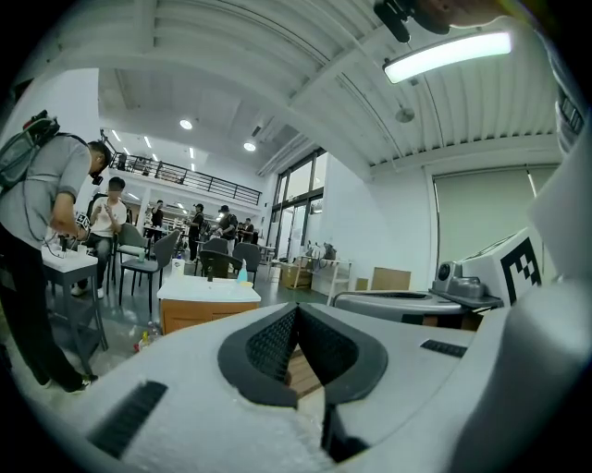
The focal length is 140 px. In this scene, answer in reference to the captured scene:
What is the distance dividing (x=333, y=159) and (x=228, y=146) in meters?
5.087

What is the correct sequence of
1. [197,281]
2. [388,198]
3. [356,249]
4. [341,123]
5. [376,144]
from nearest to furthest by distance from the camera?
[197,281], [341,123], [376,144], [388,198], [356,249]

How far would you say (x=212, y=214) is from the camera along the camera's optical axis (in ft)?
18.877

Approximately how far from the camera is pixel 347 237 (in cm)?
278.6

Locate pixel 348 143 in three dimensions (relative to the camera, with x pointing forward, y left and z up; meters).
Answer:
(1.964, -0.864, 1.481)

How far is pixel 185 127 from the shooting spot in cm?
393.3

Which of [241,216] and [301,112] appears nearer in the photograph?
[301,112]

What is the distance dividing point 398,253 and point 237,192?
6667 mm

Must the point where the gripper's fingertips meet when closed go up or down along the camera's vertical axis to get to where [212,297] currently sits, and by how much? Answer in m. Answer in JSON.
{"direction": "down", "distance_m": 0.316}

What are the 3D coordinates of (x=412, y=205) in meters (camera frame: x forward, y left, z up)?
(1.842, -1.887, 0.459)

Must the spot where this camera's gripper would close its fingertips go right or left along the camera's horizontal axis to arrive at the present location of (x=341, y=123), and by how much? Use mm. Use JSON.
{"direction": "right", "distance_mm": 644}

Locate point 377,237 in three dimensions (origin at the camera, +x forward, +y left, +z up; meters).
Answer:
(2.259, -1.463, -0.072)

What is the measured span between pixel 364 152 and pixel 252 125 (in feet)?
14.490

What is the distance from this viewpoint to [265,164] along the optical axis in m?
6.077

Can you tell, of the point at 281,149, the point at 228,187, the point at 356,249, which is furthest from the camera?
the point at 228,187

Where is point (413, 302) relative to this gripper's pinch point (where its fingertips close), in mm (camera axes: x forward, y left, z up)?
(-36, -75, 5)

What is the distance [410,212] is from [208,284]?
2.761 metres

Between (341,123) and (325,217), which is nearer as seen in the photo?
(341,123)

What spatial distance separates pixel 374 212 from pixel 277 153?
474.8 centimetres

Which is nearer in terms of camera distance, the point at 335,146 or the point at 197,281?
the point at 197,281

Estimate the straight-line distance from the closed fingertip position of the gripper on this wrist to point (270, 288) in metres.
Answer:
2.842

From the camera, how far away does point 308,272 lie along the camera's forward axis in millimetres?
3046

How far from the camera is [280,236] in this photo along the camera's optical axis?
537.6 centimetres

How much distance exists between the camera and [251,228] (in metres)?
5.347

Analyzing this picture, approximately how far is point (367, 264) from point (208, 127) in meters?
7.402

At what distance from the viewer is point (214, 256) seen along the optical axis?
121.7cm

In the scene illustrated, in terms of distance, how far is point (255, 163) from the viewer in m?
6.535
